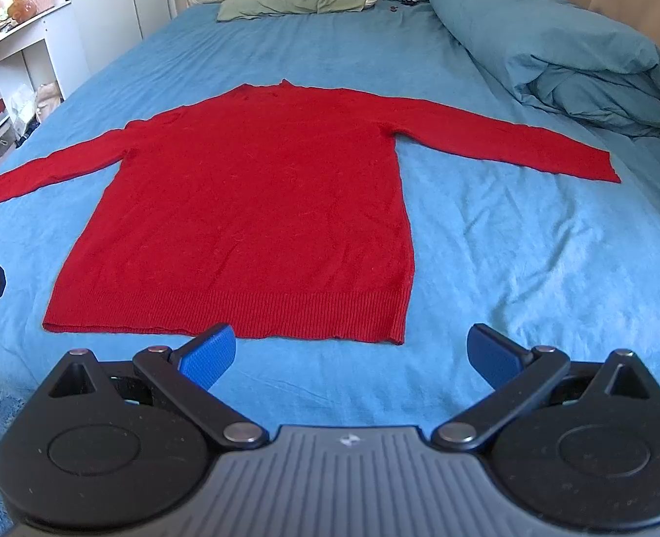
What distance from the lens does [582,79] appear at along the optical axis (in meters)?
0.53

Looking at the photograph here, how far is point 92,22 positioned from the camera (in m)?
1.00

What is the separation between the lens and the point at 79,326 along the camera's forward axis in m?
0.34

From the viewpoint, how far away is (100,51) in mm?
1099

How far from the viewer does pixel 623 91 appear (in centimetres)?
52.0

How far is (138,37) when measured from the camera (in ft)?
4.41

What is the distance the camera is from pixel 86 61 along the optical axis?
102.3 centimetres

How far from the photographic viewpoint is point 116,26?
1162 millimetres

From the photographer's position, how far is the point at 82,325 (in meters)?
0.34
